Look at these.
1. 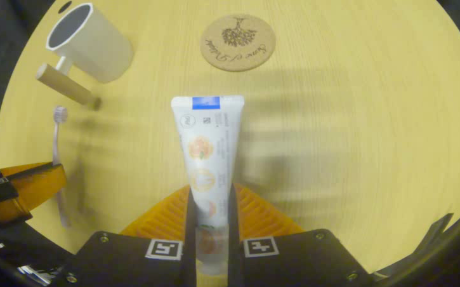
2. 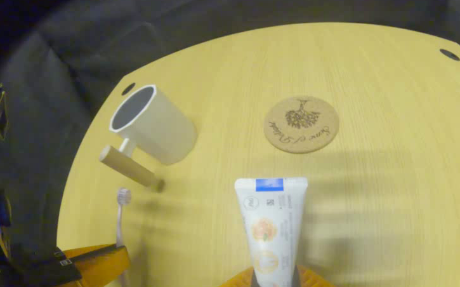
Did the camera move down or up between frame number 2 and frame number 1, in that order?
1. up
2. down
2.
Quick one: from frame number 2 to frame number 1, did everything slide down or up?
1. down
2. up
2.
